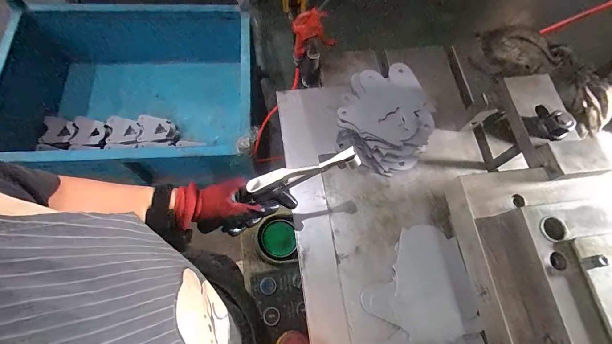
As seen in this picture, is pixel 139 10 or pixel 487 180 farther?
pixel 139 10

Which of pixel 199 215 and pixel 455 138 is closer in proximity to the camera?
pixel 199 215

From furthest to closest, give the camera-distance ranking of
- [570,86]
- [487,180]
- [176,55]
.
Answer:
[176,55] → [570,86] → [487,180]

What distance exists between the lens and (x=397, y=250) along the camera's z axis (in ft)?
1.716

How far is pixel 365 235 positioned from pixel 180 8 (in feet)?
4.597

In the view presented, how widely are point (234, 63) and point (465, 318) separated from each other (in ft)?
4.686

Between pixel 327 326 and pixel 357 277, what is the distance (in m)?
0.089

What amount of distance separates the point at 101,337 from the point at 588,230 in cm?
48.8

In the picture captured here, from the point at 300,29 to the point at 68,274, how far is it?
56.7cm

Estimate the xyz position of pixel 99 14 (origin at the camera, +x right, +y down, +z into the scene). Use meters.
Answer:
(-0.957, -0.730, 1.426)

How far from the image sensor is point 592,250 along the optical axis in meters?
0.345

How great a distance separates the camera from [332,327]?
48.6cm

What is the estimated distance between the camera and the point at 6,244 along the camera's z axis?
0.625 feet

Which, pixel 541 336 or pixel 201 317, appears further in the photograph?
pixel 541 336

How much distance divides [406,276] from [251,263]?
0.905 ft

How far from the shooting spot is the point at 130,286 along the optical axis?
0.239 meters

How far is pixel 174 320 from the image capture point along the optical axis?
9.84 inches

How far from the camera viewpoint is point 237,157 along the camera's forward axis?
1.119m

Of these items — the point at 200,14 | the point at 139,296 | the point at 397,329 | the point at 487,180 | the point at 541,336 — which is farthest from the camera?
the point at 200,14

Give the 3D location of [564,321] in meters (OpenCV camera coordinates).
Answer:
(0.275, 0.159, 0.328)

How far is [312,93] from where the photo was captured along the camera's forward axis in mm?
632

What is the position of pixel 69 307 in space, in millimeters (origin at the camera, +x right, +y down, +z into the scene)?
(-154, 88, 200)

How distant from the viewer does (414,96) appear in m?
0.580
